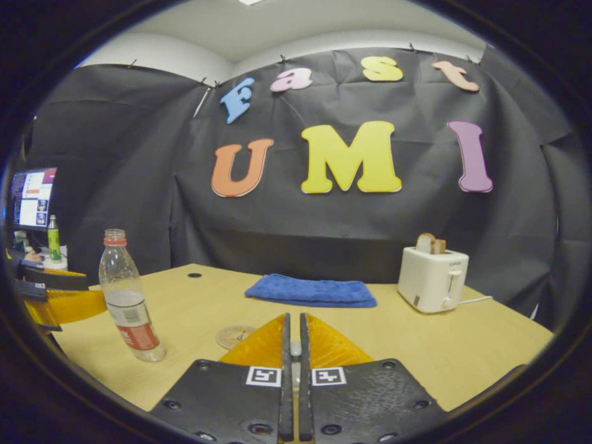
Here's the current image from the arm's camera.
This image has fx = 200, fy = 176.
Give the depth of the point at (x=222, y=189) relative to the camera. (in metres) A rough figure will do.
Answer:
0.84 m
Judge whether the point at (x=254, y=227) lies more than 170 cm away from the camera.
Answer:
no
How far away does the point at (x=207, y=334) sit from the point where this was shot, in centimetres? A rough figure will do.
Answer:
30 cm
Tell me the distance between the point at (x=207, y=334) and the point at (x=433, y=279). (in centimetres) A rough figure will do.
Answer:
47 cm
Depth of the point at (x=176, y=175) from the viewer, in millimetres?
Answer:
873 mm
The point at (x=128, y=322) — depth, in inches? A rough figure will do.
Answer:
6 in
